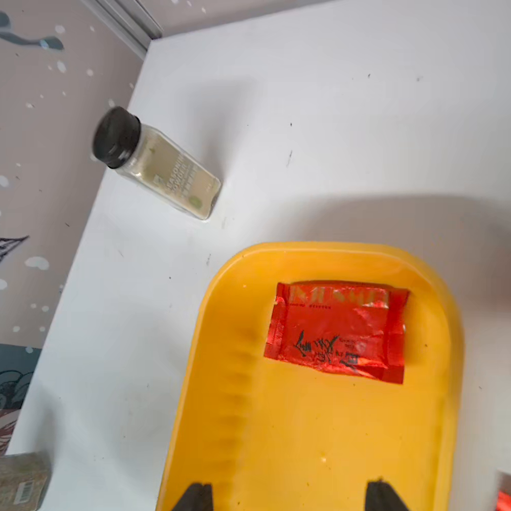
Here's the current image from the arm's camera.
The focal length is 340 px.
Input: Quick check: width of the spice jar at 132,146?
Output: Around 41 millimetres
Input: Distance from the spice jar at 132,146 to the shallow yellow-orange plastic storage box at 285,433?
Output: Around 232 millimetres
